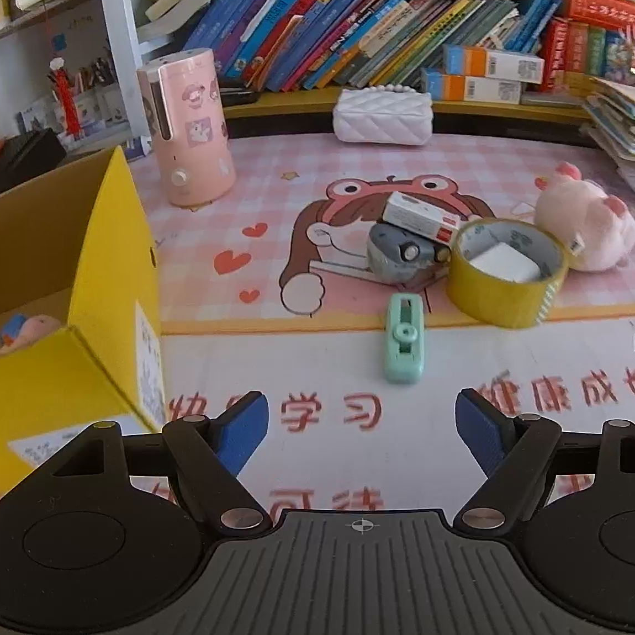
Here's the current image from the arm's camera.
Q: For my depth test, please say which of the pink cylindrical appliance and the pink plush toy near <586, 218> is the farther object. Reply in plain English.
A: Farther: the pink cylindrical appliance
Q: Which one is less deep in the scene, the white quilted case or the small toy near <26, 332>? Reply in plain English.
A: the small toy
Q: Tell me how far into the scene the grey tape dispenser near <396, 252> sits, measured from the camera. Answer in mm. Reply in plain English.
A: About 277 millimeters from the camera.
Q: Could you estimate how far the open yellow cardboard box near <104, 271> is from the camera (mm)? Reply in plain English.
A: Maybe 187 millimeters.
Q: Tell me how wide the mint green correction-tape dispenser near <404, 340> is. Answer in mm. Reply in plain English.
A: Best guess: 25 millimeters.
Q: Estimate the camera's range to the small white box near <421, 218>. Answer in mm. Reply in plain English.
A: It's roughly 283 millimeters from the lens.
